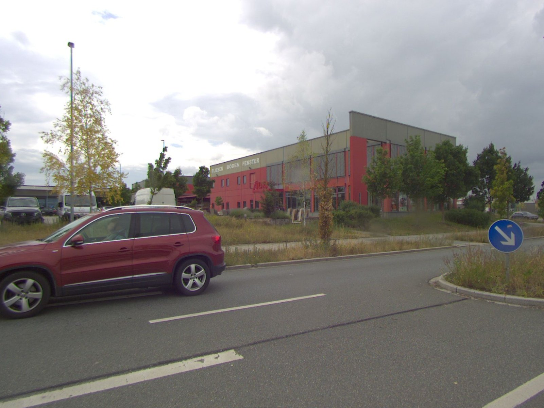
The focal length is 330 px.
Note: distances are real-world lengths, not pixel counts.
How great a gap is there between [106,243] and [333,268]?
5837 millimetres

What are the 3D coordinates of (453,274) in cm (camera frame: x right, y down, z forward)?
(359, 135, 670)

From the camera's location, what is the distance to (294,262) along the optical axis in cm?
1051

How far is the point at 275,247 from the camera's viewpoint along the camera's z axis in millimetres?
13925

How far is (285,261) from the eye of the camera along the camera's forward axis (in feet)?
35.0

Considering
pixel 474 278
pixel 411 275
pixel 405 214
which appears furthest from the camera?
pixel 405 214

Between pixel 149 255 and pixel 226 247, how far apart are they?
1.50m

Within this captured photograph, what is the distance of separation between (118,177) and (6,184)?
7.86m

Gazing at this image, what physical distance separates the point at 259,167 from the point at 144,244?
55.8 m

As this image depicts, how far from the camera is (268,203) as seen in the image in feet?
99.1

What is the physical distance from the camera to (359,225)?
87.6ft

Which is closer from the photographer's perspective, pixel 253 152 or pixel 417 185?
pixel 417 185

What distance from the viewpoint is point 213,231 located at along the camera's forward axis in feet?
21.5

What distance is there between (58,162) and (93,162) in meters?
1.34

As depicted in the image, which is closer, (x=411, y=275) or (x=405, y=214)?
(x=411, y=275)

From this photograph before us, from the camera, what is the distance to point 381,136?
4003 centimetres

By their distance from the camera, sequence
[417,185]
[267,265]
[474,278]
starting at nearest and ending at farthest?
[474,278], [267,265], [417,185]

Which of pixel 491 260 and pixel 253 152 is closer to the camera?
pixel 491 260

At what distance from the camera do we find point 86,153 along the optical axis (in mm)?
13831

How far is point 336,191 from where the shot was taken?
46.6 meters

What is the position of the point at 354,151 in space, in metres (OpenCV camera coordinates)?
(9.06, -5.55, 36.99)

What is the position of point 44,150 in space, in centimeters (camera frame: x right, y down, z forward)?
(-941, -210, 1358)

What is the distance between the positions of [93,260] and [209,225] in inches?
83.2
